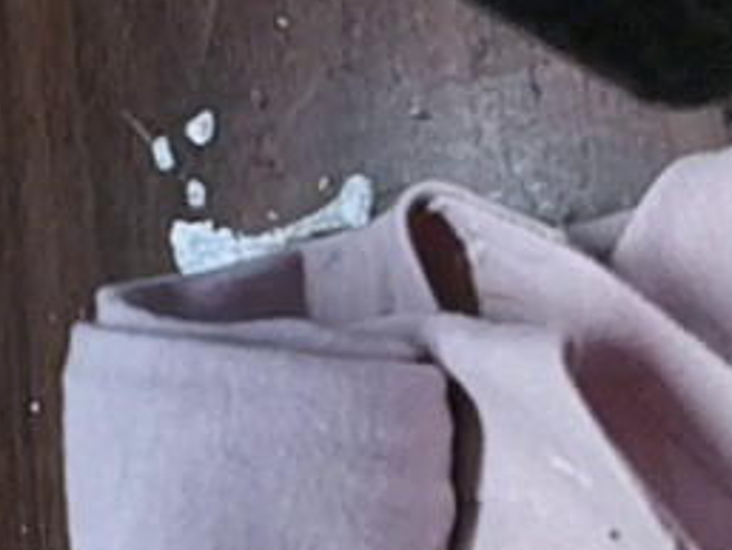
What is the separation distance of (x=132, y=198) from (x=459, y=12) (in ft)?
0.180

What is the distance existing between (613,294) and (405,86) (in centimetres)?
4.1

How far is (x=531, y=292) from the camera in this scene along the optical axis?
8.7 cm

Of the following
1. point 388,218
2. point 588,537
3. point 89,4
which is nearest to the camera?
point 588,537

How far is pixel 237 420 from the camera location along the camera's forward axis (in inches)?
3.27

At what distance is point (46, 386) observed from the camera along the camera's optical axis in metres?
0.142

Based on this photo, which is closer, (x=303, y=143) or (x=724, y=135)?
(x=724, y=135)

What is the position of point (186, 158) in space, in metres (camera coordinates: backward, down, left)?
(-0.128, -0.016, 0.024)

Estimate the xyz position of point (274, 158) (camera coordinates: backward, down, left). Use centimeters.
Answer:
(-11.9, -1.5, 1.1)

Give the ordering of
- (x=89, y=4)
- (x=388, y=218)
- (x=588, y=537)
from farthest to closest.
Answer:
(x=89, y=4)
(x=388, y=218)
(x=588, y=537)

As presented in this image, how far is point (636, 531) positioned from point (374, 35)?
6.5cm

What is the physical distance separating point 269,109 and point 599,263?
0.052 m

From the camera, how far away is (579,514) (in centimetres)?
8.0

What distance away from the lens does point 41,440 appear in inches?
5.58

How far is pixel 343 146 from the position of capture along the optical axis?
0.374ft

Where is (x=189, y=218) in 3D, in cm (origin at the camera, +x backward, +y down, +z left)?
(-12.7, -0.8, 2.3)

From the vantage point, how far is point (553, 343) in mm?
77

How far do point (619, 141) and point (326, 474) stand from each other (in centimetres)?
4.4

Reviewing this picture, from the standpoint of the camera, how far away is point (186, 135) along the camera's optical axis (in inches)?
5.07

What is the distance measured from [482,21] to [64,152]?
0.235ft

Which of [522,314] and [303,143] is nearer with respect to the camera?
[522,314]

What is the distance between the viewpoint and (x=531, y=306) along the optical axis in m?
0.087

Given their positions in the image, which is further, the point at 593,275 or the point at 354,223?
the point at 354,223
